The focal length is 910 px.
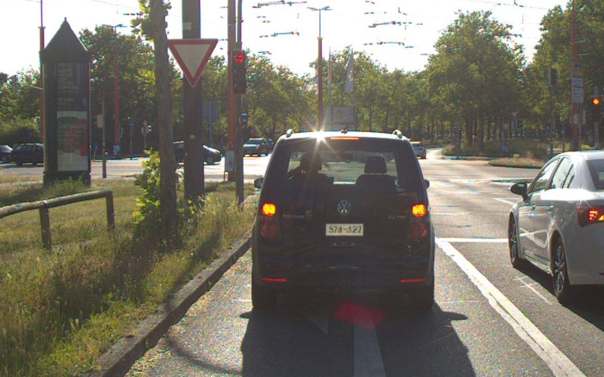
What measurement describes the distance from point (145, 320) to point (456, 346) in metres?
2.48

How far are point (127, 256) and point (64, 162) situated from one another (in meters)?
20.7

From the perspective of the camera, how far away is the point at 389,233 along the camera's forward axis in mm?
7991

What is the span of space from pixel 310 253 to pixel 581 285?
2746mm

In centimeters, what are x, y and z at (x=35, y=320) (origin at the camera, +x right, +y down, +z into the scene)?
(-200, 94, 701)

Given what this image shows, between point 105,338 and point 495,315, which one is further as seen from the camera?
point 495,315

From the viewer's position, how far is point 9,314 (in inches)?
288

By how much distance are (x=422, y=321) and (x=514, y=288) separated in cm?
210

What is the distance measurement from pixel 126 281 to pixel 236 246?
4.00 metres

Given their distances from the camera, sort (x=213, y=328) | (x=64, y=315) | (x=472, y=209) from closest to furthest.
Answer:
(x=64, y=315), (x=213, y=328), (x=472, y=209)

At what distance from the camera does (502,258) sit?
12.3 meters

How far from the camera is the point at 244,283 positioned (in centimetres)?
1020

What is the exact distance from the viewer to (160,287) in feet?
28.3

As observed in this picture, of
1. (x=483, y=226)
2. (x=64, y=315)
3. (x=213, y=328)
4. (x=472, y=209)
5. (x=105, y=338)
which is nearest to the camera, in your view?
(x=105, y=338)

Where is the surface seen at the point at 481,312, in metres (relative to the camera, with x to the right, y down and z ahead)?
(1.64, 1.09, 8.30)

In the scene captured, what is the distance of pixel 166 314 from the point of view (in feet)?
25.0

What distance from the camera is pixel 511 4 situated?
33889mm

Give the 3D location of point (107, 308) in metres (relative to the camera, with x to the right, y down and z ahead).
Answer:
(-1.59, 0.93, 7.57)

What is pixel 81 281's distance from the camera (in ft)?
25.2

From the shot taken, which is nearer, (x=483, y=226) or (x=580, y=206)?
(x=580, y=206)

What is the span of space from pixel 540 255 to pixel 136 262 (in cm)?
445

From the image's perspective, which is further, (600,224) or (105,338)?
(600,224)

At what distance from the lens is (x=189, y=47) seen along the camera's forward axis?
14.4 metres
